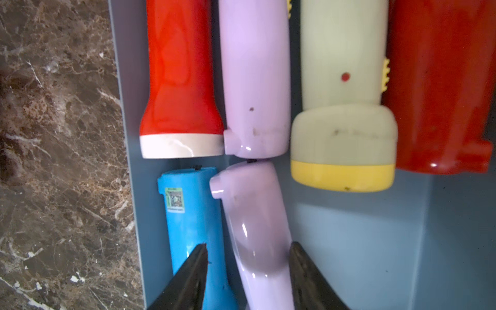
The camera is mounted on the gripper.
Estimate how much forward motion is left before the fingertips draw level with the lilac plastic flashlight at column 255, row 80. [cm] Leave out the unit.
2.5
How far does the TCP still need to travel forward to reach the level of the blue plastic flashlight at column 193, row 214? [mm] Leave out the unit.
18
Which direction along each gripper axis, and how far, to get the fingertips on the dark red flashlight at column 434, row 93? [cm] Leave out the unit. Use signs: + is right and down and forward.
[7.7, -7.7, 1.3]
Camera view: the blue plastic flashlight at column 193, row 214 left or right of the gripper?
left
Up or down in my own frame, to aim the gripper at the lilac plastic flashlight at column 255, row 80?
up
